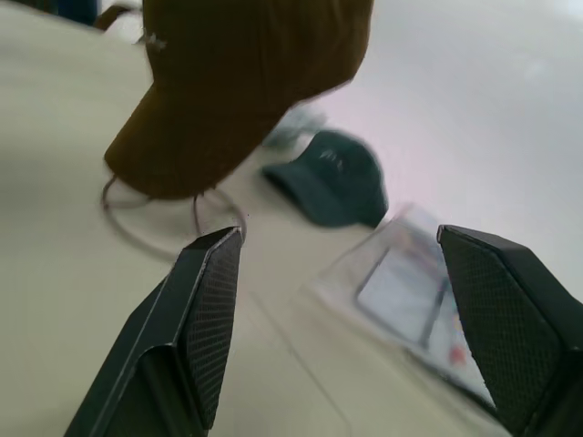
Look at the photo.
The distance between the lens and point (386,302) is 0.44 m.
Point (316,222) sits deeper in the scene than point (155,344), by 0.49 m.
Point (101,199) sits 0.36 m from the camera.
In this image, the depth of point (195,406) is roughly 0.07 m.
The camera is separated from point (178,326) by 0.06 m.
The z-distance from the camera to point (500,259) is 0.07 m.
